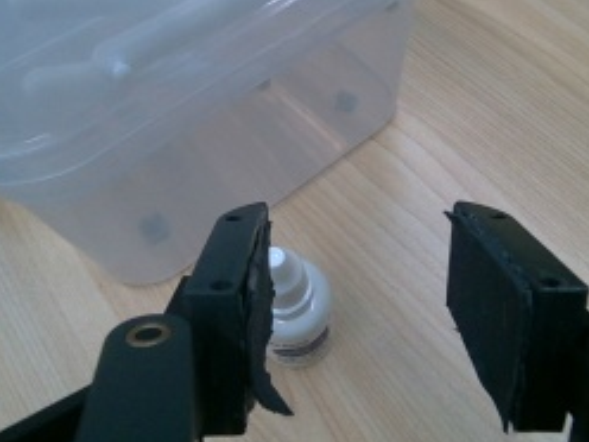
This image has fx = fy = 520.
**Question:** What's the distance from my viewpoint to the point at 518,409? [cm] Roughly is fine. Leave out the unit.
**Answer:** 7

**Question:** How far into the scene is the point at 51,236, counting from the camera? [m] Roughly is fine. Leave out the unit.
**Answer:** 0.25

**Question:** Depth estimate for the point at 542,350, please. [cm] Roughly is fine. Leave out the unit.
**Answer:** 7

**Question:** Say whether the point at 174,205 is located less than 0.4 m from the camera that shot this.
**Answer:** Yep

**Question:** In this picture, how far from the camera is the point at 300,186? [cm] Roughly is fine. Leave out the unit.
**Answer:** 26

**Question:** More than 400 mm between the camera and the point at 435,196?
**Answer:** Nope

